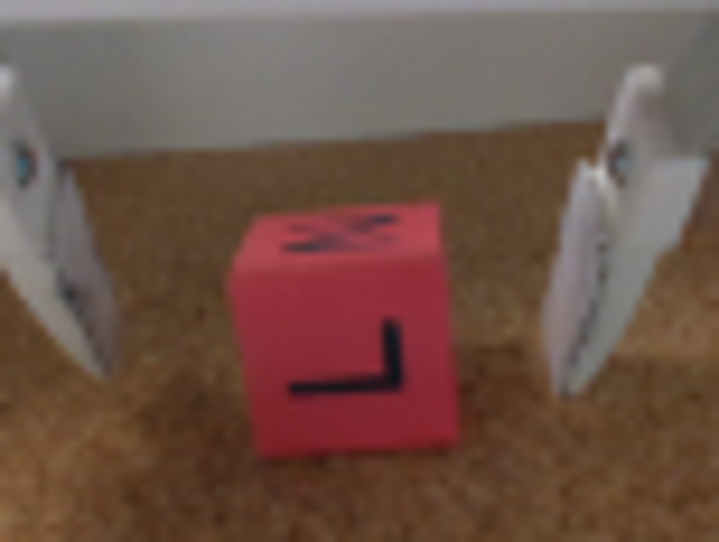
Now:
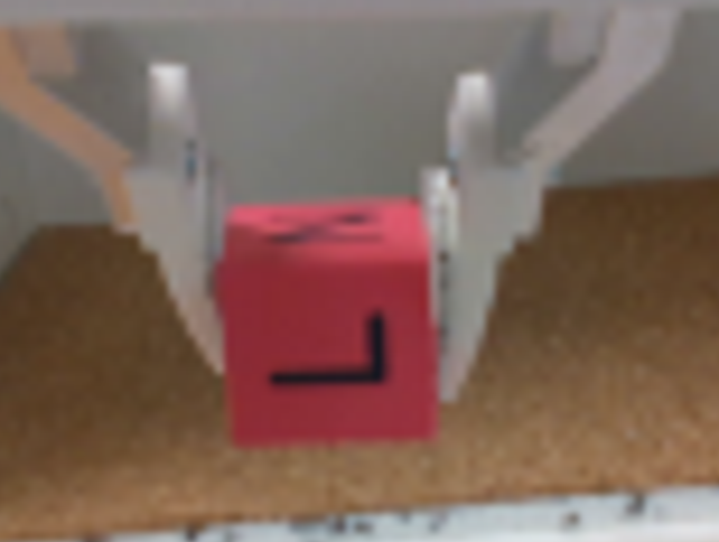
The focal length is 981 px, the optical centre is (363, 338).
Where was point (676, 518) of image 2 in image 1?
out of view
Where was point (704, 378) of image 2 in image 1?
out of view
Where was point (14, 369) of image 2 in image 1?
out of view
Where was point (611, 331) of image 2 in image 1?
out of view
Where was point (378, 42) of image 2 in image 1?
out of view
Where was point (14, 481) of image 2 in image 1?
out of view
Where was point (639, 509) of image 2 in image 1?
out of view
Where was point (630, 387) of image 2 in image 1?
out of view
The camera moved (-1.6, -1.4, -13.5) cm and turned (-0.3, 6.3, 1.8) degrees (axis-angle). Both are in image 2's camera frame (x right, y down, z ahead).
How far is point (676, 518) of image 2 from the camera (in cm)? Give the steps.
In image 1: out of view, so can't triangulate
Depth by eye ~ 27.7 cm
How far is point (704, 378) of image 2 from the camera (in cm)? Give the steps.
In image 1: out of view, so can't triangulate
Depth by eye ~ 32.6 cm
